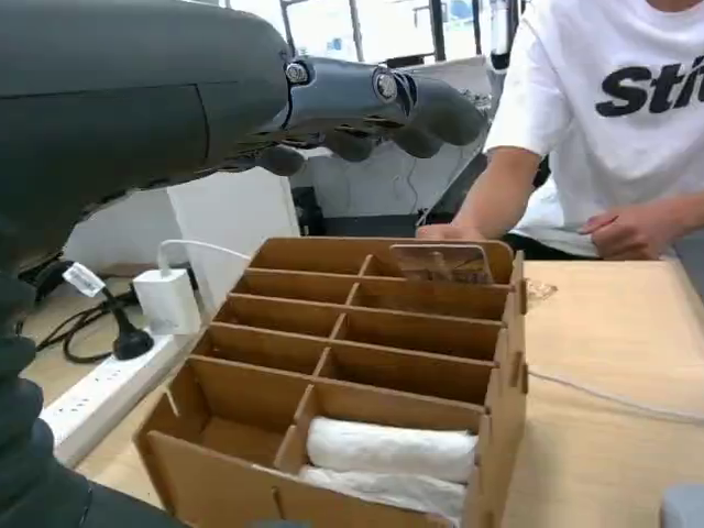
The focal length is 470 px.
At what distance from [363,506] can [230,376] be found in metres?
0.126

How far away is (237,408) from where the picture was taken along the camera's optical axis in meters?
0.311

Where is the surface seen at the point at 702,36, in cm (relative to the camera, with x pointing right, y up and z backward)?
(46.4, 30.1, -61.0)

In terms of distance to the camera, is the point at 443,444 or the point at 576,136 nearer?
the point at 443,444

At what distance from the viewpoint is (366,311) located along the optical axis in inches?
11.36

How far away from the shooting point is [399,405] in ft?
0.786

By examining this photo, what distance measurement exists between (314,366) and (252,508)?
8.4 centimetres

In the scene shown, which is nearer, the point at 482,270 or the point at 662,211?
the point at 482,270

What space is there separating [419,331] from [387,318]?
2.1 cm

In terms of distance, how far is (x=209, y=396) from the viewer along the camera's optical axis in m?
0.319

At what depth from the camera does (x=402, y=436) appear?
231mm

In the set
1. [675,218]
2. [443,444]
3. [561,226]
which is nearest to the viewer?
[443,444]

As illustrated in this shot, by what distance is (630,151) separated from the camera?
71.1cm

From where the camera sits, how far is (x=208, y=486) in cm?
26.1

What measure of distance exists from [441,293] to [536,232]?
722 mm

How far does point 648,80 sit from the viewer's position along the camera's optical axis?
0.655m

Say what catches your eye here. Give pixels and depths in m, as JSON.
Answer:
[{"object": "box", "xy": [359, 359], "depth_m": 0.275}, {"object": "brownish card", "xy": [442, 262], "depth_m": 0.275}]

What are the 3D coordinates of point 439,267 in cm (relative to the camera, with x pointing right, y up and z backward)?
(5.2, -0.2, -27.9)
